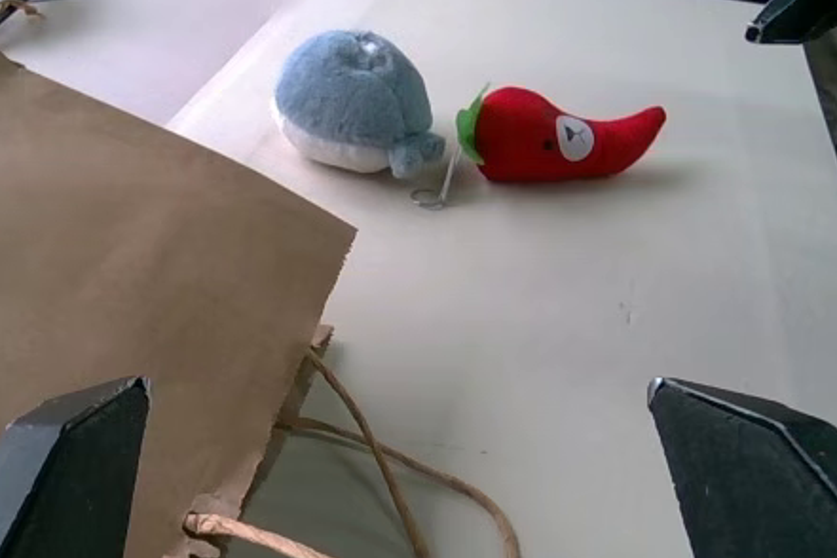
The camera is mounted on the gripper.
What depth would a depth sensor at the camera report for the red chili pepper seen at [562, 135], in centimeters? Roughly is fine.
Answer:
38
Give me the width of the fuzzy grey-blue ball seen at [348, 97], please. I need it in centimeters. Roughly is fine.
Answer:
8
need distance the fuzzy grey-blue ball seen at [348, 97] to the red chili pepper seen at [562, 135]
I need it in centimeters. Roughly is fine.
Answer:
11
